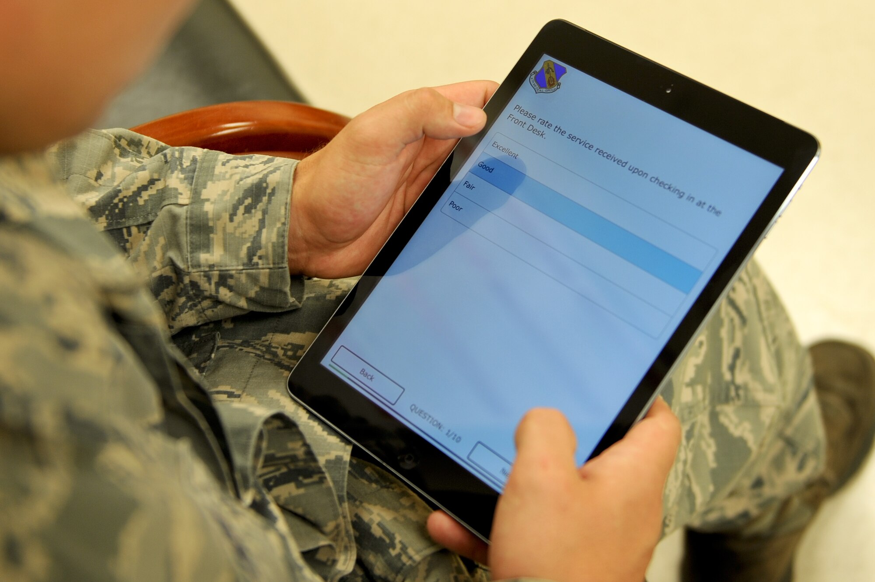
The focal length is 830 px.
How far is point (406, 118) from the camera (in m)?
0.42
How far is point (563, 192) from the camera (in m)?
0.41
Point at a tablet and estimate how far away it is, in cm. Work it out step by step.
Position in the image: (551, 266)
Opposite edges: (367, 449), (726, 95)
Size in pixels = √((726 − 367)² + (449 − 95)²) = 504 px
Actual size ≈ 24.2 cm
Distance = focal length × actual size ÷ size in pixels = 830 × 24.2 ÷ 504 = 39.9 cm
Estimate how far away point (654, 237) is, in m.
0.39
